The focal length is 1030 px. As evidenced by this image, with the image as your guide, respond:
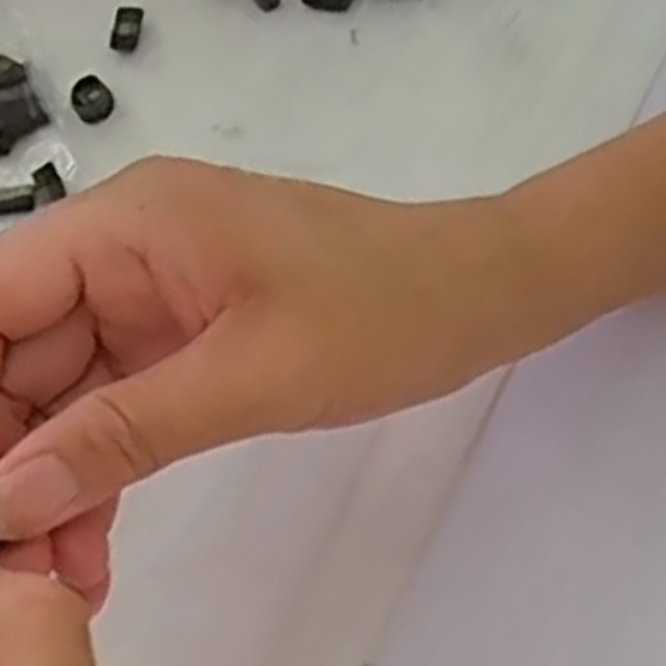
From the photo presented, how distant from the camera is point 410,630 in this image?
0.985ft

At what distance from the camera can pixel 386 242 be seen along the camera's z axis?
9.38 inches

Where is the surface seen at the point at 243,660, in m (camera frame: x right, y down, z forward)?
(-0.025, 0.092, 0.309)

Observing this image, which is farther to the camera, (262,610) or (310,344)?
(262,610)

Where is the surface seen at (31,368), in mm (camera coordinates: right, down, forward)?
(-71, 8, 253)

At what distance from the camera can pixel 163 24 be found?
406mm

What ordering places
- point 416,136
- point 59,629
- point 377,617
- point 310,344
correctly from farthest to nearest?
point 416,136 > point 377,617 > point 310,344 > point 59,629

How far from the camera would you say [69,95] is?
0.388 metres

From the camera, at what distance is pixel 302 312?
230 millimetres

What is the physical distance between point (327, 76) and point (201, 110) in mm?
50

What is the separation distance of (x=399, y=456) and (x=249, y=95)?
0.159 m

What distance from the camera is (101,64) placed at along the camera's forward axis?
1.313ft

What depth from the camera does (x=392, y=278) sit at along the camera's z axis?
23.3cm

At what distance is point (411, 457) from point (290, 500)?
0.131 feet

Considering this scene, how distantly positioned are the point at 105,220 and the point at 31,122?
0.179 metres

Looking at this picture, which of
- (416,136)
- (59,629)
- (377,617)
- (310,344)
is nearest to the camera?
(59,629)

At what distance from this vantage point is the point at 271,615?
1.019ft

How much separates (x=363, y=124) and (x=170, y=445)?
7.11 inches

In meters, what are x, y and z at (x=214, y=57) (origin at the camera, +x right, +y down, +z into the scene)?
(-0.046, -0.107, 0.396)

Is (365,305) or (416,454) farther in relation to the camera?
(416,454)

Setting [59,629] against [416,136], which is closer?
[59,629]

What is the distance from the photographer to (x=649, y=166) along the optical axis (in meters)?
0.265

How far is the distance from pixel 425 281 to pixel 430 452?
8.0 centimetres
